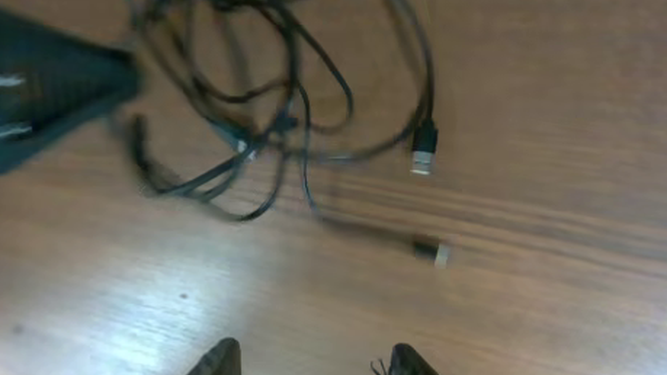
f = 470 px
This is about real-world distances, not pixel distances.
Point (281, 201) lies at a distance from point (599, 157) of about 21.7 cm.
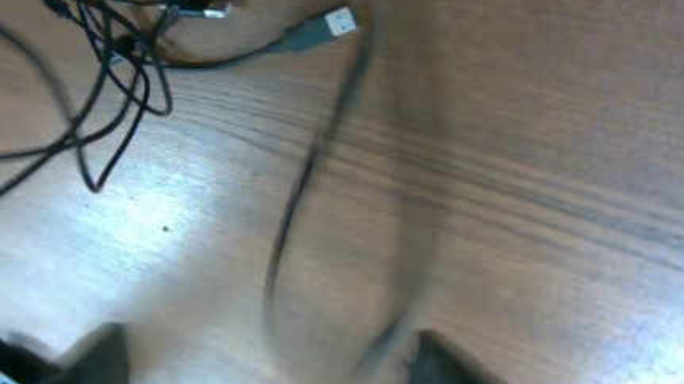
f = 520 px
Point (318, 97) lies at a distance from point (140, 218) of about 18.3 cm.
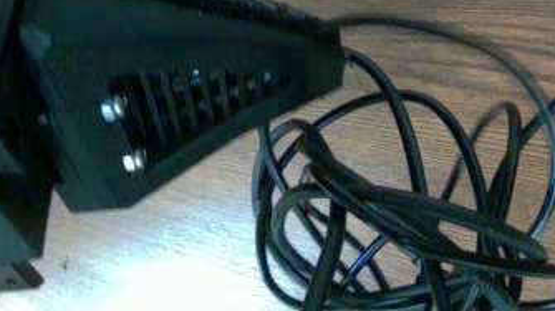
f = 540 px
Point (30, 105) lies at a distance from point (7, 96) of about 1.0 cm.
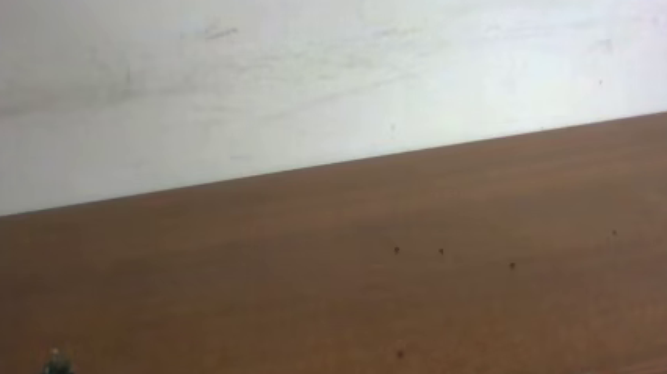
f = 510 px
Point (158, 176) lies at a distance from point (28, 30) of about 20.2 cm.
